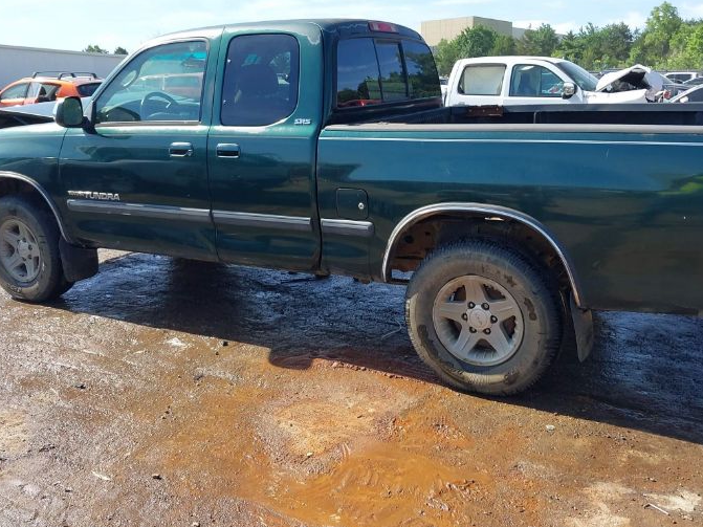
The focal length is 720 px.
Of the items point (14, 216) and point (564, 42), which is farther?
point (564, 42)

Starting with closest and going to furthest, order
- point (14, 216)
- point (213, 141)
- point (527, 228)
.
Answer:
1. point (527, 228)
2. point (213, 141)
3. point (14, 216)

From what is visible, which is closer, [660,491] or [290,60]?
[660,491]

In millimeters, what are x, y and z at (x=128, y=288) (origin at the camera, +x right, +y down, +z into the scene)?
(-1868, 208, 6112)

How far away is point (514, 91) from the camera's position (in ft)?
36.6

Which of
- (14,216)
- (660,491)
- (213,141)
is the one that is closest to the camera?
(660,491)

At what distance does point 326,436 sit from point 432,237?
1314 mm

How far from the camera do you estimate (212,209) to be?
4.54m

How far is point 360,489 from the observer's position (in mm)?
3174

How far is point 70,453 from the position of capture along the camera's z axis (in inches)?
139

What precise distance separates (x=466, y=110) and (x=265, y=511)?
11.4 feet

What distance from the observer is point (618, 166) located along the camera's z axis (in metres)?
3.33

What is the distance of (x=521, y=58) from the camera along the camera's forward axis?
11282 millimetres

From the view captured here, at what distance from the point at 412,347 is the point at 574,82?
7653 millimetres

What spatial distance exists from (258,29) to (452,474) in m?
2.84

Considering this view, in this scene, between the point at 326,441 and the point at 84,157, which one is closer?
the point at 326,441

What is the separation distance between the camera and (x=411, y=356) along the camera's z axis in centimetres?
460

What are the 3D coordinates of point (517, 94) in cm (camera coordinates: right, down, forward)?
(258, -262, 1113)

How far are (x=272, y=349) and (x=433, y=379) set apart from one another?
1.12 m

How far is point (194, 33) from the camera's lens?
15.3 feet

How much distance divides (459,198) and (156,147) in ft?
6.82

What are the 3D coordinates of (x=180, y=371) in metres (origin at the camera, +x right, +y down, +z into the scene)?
(-1.04, 0.65, 4.44)

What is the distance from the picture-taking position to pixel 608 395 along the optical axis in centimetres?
398
